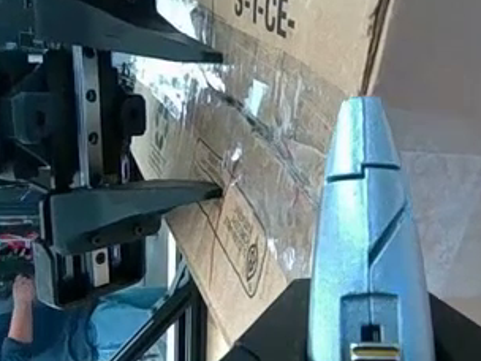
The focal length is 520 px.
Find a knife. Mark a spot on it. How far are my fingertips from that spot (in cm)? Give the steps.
Where the fingertips would meet: at (360, 303), depth ≈ 10.9 cm
Knife: at (358, 250), depth ≈ 7.7 cm
Ahead = object depth - fingertip depth = 7.7 - 10.9 = -3.2 cm
Right of the fingertips ≈ -0.3 cm
Down from the fingertips ≈ -1.3 cm
Straight-line distance = √(ahead² + right² + down²) = √((-3.2)² + (-0.3)² + (-1.3)²) = 3.5 cm
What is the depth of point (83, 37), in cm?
21.8
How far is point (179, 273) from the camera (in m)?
0.61
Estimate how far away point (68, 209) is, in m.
0.23
